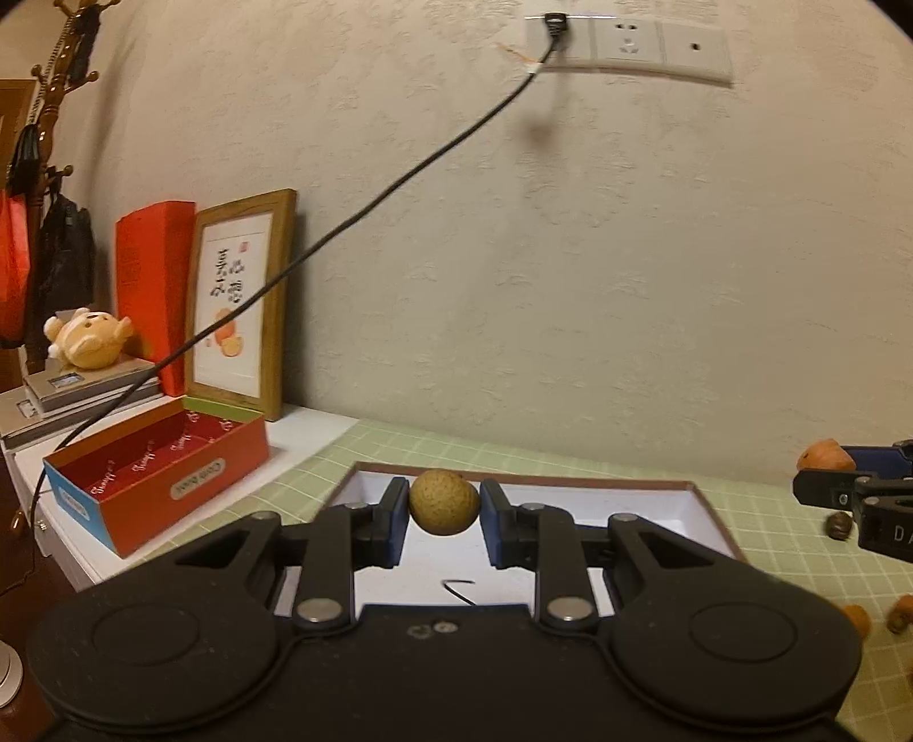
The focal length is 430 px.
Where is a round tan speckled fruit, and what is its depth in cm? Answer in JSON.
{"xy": [444, 501], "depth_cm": 13.2}
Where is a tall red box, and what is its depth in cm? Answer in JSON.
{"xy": [152, 286], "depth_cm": 64.3}
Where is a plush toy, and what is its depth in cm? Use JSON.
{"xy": [86, 340], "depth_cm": 57.3}
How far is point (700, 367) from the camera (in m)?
0.446
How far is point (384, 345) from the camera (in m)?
0.600
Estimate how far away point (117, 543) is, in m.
0.269
